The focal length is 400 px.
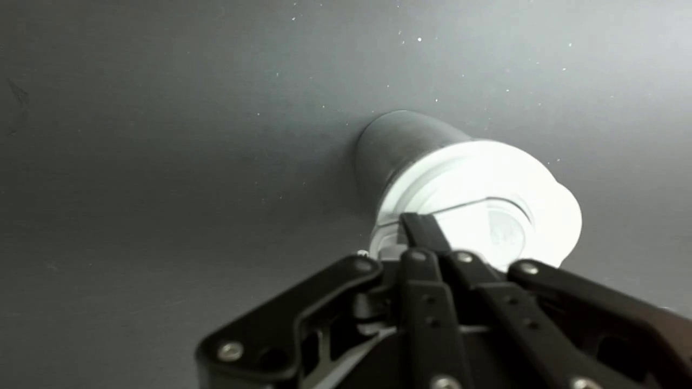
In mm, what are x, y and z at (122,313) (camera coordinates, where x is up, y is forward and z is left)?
(-132, 448, 254)

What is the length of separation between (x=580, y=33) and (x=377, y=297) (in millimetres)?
380

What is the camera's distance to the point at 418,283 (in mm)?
106

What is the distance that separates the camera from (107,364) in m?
0.465

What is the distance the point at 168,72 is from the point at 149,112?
0.045m

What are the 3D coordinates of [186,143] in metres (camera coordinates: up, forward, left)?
(0.053, 0.400, 0.163)

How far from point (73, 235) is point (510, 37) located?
1.606 feet

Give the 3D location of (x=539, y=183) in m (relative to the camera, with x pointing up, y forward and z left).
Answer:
(0.005, 0.170, -0.082)

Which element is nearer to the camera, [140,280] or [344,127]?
[344,127]

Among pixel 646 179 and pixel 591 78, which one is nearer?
pixel 591 78

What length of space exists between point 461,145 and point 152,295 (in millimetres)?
403

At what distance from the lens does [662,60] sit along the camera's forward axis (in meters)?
0.383

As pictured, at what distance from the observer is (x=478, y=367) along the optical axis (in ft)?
0.275

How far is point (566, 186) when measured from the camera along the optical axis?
0.415 metres

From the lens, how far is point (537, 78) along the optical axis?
15.23 inches

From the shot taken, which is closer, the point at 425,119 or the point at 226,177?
the point at 425,119

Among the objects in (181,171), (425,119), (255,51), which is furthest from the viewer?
(181,171)

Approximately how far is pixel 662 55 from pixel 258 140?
1.317 feet

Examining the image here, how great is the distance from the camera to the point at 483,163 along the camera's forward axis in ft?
0.551

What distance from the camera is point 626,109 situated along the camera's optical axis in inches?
15.57

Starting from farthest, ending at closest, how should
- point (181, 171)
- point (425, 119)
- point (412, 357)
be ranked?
point (181, 171)
point (425, 119)
point (412, 357)

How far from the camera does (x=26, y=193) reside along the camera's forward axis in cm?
41.2
